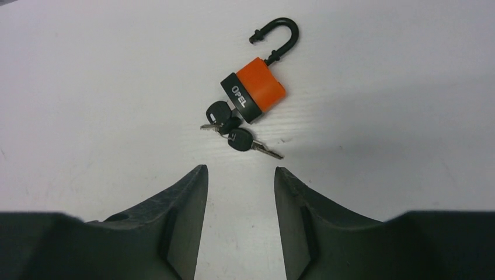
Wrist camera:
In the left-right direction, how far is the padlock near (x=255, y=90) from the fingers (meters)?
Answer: Just about 0.011 meters right.
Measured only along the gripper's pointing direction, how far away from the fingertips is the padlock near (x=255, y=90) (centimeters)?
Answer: About 8.9 centimeters along the axis.
